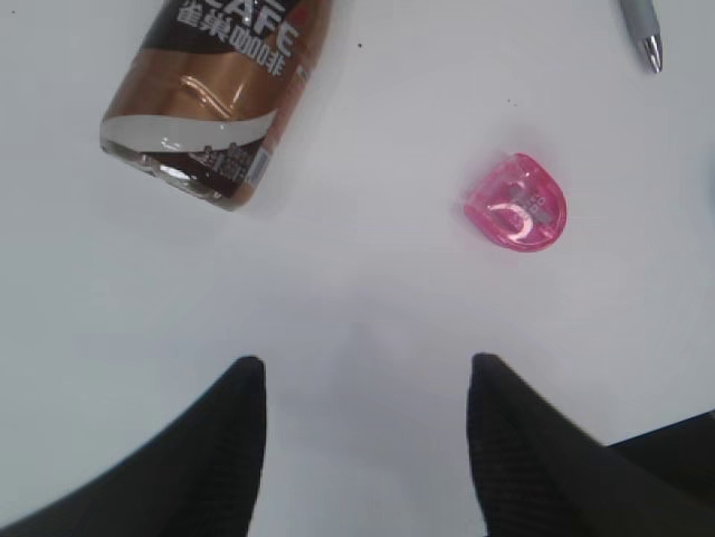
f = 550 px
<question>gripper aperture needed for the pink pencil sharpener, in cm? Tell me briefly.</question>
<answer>I'd say 4.2 centimetres.</answer>
